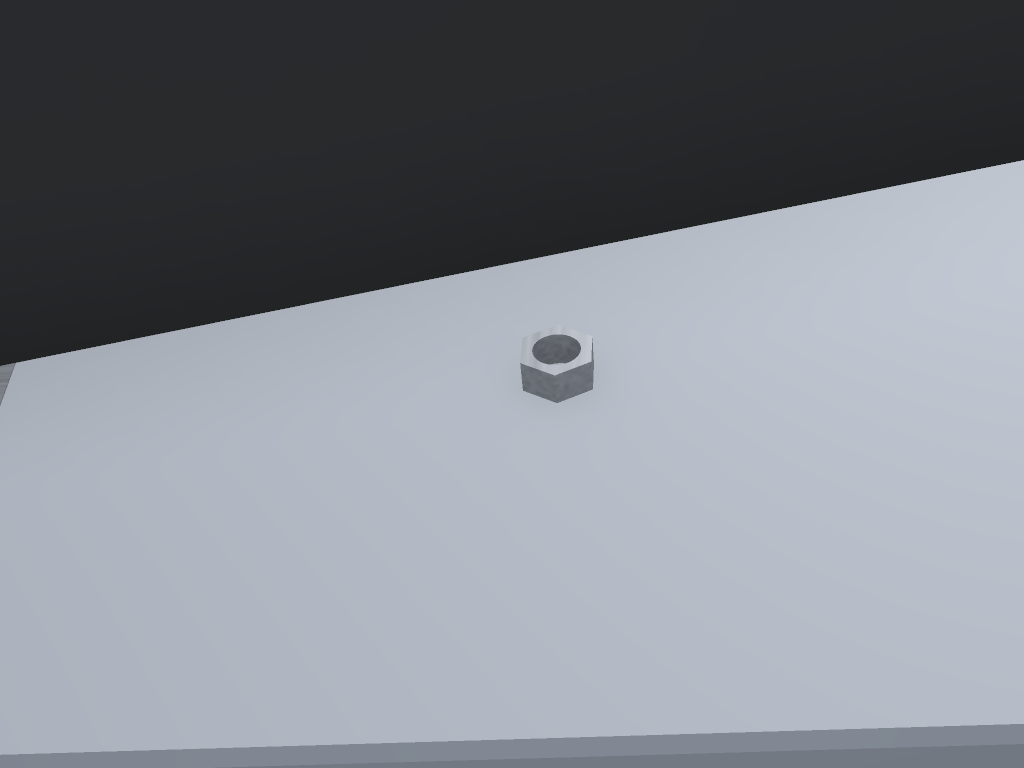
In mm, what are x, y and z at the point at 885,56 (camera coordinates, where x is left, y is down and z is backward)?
(-73, -64, -315)

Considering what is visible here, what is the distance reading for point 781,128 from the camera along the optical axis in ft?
1.048

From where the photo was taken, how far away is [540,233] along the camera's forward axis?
1.055 ft

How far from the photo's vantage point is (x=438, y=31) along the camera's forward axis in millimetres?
289

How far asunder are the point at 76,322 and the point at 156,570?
6.6 centimetres

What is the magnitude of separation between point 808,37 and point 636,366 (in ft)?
0.238

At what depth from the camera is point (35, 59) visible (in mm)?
275

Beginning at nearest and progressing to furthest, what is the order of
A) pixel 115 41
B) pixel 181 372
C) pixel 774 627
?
pixel 774 627
pixel 115 41
pixel 181 372

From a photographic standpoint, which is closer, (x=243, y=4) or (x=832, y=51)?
(x=243, y=4)

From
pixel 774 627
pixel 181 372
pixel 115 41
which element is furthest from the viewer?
pixel 181 372

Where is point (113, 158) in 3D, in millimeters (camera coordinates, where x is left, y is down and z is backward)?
(72, -41, -290)

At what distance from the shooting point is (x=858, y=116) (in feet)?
1.056

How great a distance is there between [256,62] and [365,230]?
4.2cm

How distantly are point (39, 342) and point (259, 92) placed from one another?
0.068m

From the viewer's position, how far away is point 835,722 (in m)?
0.231

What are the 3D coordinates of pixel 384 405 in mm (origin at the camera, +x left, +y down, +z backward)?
(23, 4, -294)

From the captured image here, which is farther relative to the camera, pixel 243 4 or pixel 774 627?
pixel 243 4

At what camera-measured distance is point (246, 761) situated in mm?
236

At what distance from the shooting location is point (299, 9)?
28.1 centimetres

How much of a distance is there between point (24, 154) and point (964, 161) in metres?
0.188

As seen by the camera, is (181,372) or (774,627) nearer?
(774,627)

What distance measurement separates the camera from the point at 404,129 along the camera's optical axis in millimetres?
300
